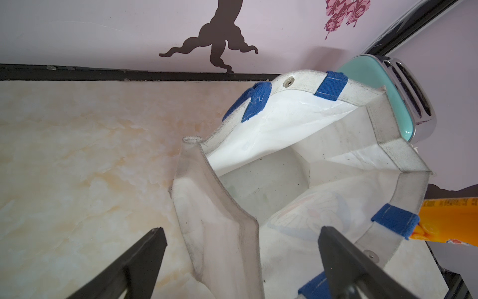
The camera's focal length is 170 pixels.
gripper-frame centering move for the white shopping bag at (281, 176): 10.2 cm right, 16.7 cm down.
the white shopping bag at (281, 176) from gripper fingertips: 33.7 cm.
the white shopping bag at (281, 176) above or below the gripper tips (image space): Above.
